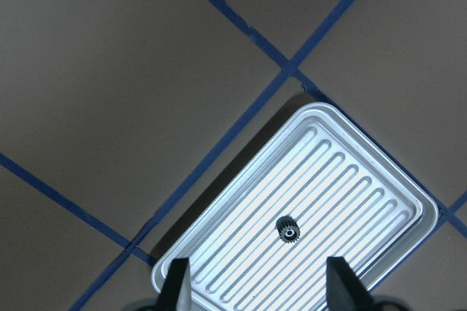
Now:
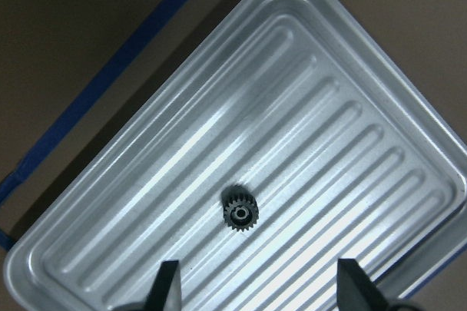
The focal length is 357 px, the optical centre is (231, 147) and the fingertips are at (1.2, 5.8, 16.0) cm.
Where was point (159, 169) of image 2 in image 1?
[239, 210]
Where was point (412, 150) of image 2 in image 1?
[388, 189]
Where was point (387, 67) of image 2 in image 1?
[373, 147]
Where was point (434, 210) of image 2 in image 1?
[403, 222]
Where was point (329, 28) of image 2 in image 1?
[339, 127]
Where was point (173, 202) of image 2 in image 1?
[247, 229]
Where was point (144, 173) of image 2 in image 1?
[230, 213]
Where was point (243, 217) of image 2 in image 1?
[291, 235]
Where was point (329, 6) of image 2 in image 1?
[339, 117]
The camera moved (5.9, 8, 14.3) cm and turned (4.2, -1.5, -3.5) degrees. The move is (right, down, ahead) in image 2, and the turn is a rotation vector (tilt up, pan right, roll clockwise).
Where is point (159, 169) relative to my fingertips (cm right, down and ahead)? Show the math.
Match in image 1: (239, 210)
Lens distortion: small
Corrected for the turn = (239, 210) rotated by (-4.2, 1.5, 3.5) degrees = (244, 238)
Shift in x = 244 - 159 = 85 px
Pixels from centre = 244 - 231 = 13 px
Depth = (focal length * move right - pixels from centre * move ahead) / shift = (357 * 5.9 - 13 * 14.3) / 85 = (2106.3 - 185.9) / 85 = 1920.4 / 85 = 22.6 cm
Right of the camera = (x - centre x) * depth / focal length = (159 - 231) * 22.6 / 357 = -4.6 cm
Down from the camera = (y - centre y) * depth / focal length = (169 - 147) * 22.6 / 357 = 1.4 cm
From the fingertips = (right, down, depth) - fingertips = (-4.6, 1.4, 22.6) - (1.2, 5.8, 16.0) = (-5.8, -4.4, 6.6) cm
Between the fingers? no
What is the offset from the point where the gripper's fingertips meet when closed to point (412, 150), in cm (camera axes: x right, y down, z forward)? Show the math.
Match in image 1: (388, 189)
Lens distortion: small
Corrected for the turn = (388, 189) rotated by (-4.2, 1.5, 3.5) degrees = (398, 227)
Shift in y = 227 - 150 = 77 px
Pixels from centre = 227 - 147 = 80 px
Depth = (focal length * move down - pixels from centre * move ahead) / shift = (357 * 8 - 80 * 14.3) / 77 = (2856 - 1144) / 77 = 1712 / 77 = 22.2 cm
Right of the camera = (x - centre x) * depth / focal length = (412 - 231) * 22.2 / 357 = 11.3 cm
Down from the camera = (y - centre y) * depth / focal length = (150 - 147) * 22.2 / 357 = 0.2 cm
From the fingertips = (right, down, depth) - fingertips = (11.3, 0.2, 22.2) - (1.2, 5.8, 16.0) = (10.1, -5.6, 6.2) cm
Between the fingers? no
